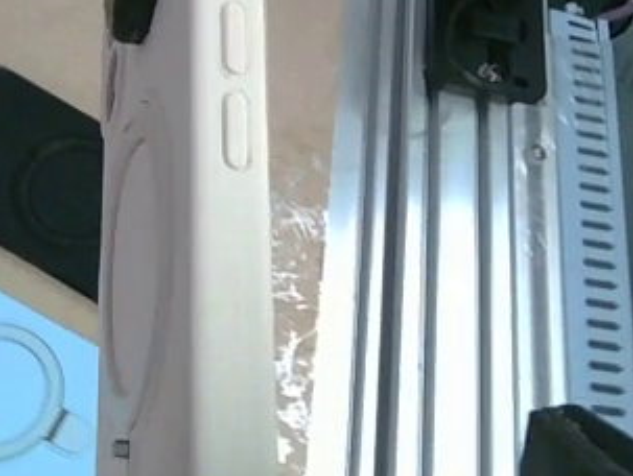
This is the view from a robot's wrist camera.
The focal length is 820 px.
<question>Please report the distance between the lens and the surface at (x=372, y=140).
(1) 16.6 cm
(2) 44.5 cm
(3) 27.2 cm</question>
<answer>(2)</answer>
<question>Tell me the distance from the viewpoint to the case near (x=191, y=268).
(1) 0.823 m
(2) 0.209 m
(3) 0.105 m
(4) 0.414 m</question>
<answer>(3)</answer>
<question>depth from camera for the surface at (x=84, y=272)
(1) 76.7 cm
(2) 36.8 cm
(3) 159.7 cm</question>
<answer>(2)</answer>
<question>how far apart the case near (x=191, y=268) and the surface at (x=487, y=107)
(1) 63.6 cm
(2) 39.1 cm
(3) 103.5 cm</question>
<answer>(2)</answer>
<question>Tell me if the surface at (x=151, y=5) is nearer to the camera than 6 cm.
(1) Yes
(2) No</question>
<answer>(2)</answer>
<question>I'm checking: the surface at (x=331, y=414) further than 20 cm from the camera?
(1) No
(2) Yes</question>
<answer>(2)</answer>
